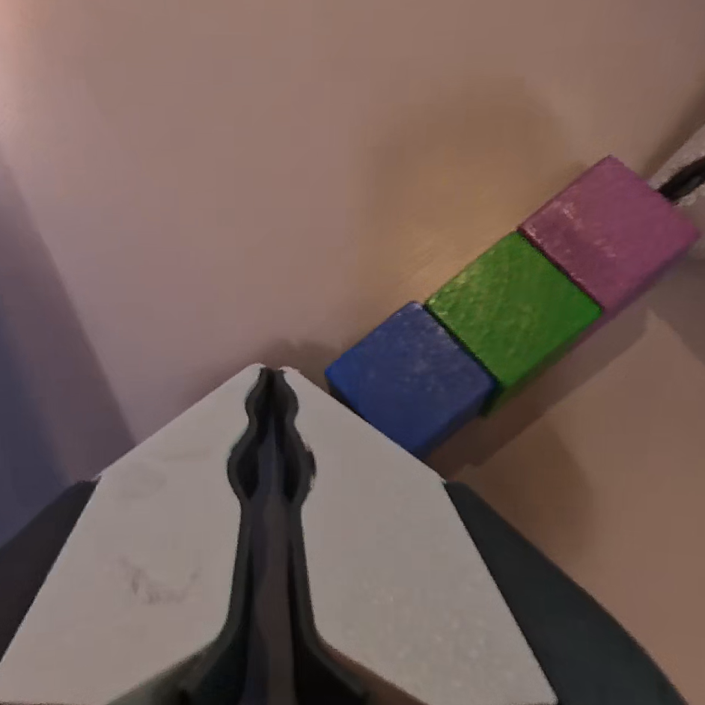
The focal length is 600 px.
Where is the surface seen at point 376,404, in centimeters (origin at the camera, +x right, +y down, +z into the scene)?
(0.4, 1.2, 12.7)

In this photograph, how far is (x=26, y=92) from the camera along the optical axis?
0.19 meters

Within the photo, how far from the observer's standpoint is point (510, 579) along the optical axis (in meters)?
0.08

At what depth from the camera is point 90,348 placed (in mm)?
162

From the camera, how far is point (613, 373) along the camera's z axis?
0.493 ft

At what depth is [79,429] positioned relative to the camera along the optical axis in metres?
0.15

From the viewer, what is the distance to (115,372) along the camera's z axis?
0.16 metres

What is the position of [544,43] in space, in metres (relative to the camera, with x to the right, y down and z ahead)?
(0.049, -0.080, 0.183)

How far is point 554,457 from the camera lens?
0.474 feet

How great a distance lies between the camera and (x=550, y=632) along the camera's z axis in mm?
72

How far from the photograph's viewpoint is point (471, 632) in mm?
71
